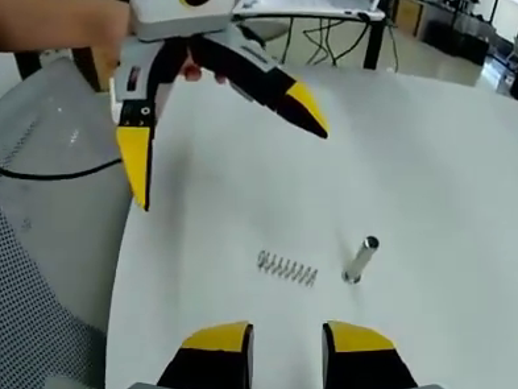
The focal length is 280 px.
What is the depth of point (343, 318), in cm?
20.9
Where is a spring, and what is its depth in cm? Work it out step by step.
Position in the image: (285, 268)
Opposite edges: (258, 259), (315, 279)
Span in the image = √((315 − 258)² + (279 − 259)²) = 60 px
True span ≈ 5.3 cm
Depth = focal length × true span / span in the image = 280 × 5.3 / 60 = 24.7 cm
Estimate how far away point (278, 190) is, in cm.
29.9
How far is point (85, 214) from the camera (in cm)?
22.9
